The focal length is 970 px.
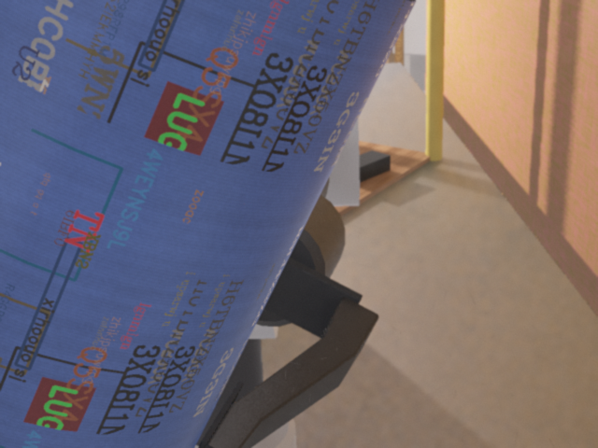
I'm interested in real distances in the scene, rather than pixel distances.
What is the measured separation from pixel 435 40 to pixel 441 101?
0.07m

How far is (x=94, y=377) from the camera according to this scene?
167 millimetres

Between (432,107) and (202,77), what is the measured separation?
3.211 ft

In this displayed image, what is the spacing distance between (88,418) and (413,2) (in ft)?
0.31

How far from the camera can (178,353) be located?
174 mm

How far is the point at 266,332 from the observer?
0.54 meters

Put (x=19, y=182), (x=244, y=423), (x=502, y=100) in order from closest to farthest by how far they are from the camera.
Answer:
(x=19, y=182) → (x=244, y=423) → (x=502, y=100)

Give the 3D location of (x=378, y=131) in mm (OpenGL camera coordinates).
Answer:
(103, 120, -1245)

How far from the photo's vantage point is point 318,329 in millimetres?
341

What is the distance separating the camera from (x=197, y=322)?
0.566 feet

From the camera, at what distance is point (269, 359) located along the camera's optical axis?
29.05 inches

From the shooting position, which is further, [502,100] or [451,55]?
[451,55]

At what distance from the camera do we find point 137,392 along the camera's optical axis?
0.17m

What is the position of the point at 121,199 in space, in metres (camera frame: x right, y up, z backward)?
(-0.028, 0.004, -0.153)

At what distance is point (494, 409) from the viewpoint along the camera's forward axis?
666 mm

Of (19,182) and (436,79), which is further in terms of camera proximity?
(436,79)

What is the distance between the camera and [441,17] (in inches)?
41.94

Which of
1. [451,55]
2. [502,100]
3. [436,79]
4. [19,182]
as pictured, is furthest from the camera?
[451,55]

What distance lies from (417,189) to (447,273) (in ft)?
0.69

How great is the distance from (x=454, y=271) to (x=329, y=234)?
520 millimetres

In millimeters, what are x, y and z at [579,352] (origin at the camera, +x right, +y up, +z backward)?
(212, -97, -730)

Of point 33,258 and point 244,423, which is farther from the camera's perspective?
point 244,423

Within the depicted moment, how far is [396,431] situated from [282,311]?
331mm
